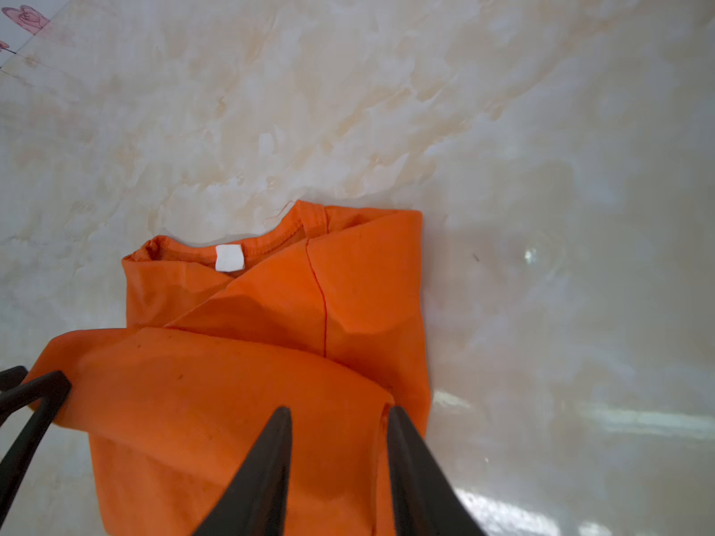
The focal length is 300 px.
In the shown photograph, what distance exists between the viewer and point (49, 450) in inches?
13.08

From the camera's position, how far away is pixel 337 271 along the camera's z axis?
144 millimetres

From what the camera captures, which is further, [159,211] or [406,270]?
[159,211]

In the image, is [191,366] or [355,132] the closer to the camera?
[191,366]

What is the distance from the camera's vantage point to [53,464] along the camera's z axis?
32.8 cm

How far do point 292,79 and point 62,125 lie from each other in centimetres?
34.1

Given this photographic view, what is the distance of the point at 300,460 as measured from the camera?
108 millimetres

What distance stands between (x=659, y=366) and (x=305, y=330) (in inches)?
5.99

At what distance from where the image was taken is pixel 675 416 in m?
0.125

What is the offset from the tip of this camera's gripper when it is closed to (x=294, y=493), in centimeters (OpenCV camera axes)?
(-1.7, 2.4, 0.8)

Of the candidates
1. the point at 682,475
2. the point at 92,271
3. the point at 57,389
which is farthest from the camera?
the point at 92,271

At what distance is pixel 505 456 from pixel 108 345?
228 mm

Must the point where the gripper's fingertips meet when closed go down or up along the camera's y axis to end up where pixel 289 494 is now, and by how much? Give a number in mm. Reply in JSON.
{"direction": "down", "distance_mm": 25}

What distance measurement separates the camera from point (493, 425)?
0.151 metres

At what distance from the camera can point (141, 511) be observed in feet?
0.605

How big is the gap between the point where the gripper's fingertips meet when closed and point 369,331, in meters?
0.053

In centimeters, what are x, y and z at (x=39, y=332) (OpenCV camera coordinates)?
(-39.4, 7.5, 35.1)

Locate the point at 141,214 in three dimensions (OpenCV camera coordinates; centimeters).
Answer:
(-20.4, -4.7, 27.1)

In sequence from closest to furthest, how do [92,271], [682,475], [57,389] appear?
[682,475] < [57,389] < [92,271]

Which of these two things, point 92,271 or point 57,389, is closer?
point 57,389

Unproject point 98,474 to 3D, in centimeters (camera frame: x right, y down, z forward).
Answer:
(-17.2, 12.7, 19.3)

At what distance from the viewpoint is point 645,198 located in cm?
12.9

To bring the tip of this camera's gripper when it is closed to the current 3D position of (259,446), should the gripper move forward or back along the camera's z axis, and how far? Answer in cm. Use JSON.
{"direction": "back", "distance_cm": 2.0}

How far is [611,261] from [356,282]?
0.358 ft

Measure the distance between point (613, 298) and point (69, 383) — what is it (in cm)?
28.5

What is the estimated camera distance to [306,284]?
6.12 inches

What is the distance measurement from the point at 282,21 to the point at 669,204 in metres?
0.242
